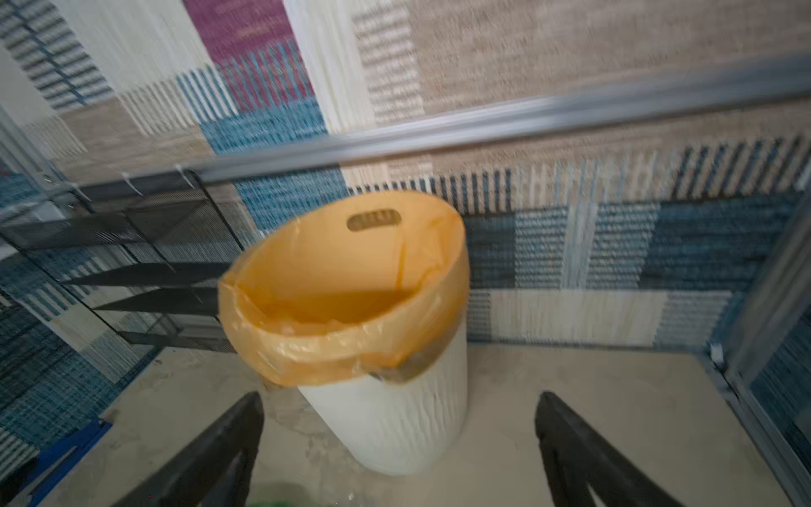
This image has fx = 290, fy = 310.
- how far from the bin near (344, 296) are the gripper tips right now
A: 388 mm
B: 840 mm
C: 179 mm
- A
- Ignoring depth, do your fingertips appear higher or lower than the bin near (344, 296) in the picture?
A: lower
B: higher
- A
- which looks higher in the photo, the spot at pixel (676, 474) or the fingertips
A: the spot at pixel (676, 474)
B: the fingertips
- B
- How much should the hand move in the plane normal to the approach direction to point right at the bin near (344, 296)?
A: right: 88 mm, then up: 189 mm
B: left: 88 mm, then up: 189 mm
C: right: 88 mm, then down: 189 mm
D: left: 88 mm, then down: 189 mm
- D
